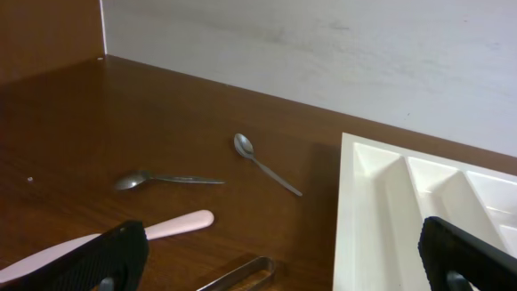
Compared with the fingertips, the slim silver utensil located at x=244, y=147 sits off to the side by 6.3 centimetres left.
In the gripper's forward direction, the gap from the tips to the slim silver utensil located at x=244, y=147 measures 31.3 centimetres.
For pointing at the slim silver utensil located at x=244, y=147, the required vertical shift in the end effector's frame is down.
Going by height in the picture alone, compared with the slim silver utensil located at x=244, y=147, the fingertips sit lower.
